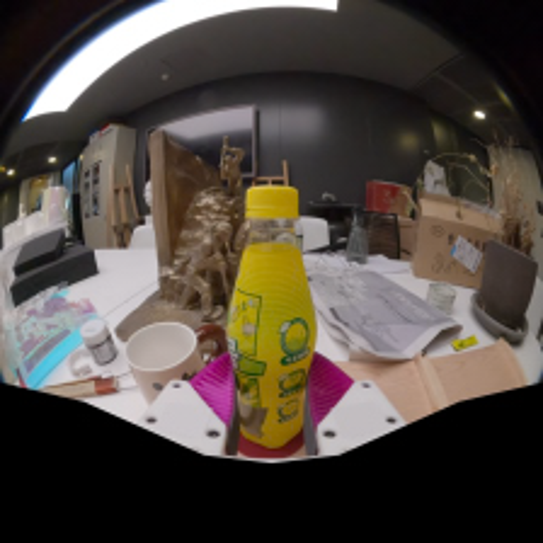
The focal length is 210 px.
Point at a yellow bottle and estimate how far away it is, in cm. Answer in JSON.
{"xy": [272, 326], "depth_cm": 10.6}
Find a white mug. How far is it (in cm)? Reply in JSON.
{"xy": [161, 352], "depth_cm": 22.1}
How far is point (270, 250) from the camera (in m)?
0.107
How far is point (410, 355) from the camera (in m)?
0.262
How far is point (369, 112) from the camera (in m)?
1.772
